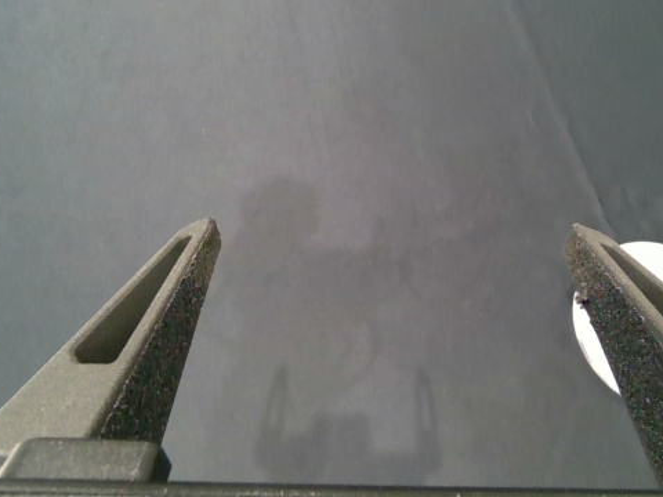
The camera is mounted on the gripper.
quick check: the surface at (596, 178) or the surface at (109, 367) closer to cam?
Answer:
The surface at (109, 367) is closest.
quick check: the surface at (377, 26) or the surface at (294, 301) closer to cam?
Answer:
The surface at (294, 301) is closest.
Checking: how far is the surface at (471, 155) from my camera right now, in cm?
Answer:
Somewhere near 40.6 centimeters.
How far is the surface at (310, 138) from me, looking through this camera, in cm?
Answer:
Depth: 41.1 centimeters.
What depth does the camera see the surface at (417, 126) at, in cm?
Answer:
41.6 centimeters, roughly.
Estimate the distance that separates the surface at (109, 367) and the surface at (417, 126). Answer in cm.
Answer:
That's roughly 38.4 centimeters.
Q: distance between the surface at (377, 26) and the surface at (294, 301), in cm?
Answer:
It's about 29.4 centimeters.
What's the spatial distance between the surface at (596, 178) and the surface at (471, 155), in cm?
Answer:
Roughly 11.7 centimeters in a straight line.
